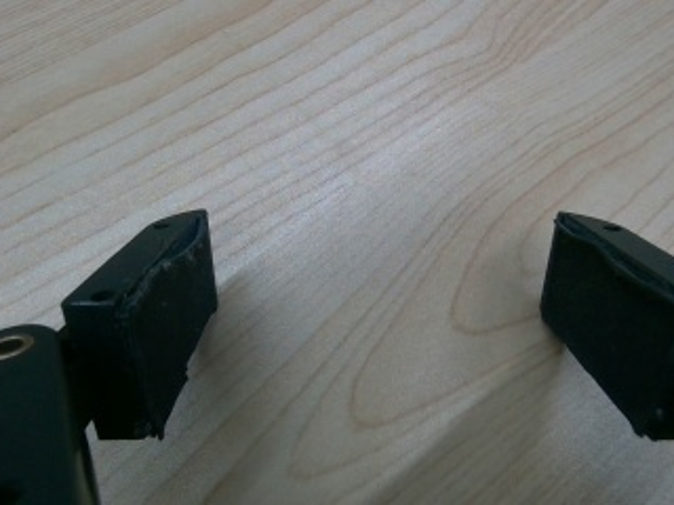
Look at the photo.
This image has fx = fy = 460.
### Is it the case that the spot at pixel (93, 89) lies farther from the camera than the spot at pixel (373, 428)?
Yep

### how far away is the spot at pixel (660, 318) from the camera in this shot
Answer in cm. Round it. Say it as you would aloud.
Six centimetres

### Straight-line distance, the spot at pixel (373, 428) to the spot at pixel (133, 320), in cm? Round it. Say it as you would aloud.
Six centimetres

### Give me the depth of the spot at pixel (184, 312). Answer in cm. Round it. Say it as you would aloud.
Eight centimetres

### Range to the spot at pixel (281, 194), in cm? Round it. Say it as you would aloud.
Twelve centimetres

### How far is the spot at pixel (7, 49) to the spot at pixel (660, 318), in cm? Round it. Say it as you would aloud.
Eighteen centimetres

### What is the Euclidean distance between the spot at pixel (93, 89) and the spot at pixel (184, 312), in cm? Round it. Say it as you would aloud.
Nine centimetres

